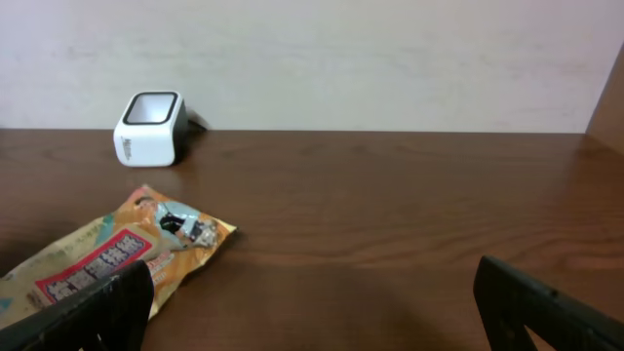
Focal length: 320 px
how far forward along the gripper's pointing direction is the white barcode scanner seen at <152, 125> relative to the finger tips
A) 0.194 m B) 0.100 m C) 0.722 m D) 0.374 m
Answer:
D
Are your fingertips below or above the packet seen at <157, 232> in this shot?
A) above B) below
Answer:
B
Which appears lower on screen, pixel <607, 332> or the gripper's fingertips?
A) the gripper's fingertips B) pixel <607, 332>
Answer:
B
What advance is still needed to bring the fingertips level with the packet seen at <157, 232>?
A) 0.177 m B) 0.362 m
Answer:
A
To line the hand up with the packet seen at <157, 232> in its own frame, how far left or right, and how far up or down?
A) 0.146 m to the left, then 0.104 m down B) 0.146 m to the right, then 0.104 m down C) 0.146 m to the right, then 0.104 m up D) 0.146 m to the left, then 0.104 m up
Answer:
A
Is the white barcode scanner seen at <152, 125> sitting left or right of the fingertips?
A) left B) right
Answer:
A
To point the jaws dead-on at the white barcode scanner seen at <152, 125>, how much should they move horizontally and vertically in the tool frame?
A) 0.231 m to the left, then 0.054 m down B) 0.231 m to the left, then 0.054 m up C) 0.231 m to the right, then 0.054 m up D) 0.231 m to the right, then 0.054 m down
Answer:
A
